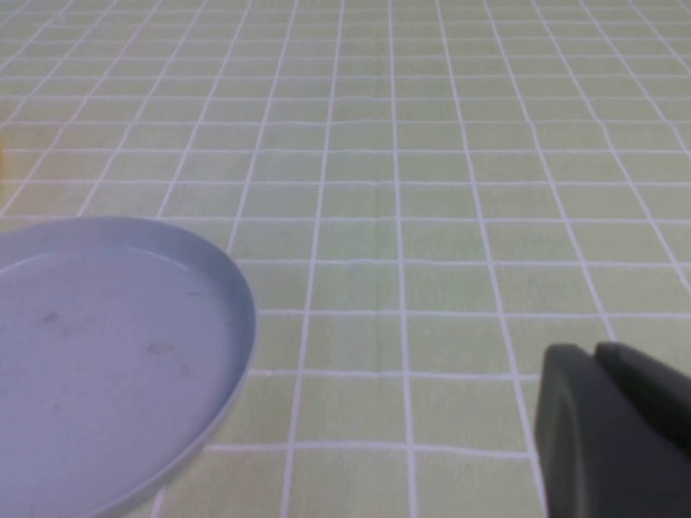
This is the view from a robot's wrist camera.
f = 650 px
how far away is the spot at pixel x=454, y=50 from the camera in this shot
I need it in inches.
24.2 in

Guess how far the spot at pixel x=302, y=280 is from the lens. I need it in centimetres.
35.5 cm

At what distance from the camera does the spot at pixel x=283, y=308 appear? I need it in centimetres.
33.8 cm

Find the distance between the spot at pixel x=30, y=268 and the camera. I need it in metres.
0.358 m

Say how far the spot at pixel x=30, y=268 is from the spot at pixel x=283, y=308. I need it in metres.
0.141 m

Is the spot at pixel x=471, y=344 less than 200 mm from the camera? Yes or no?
no

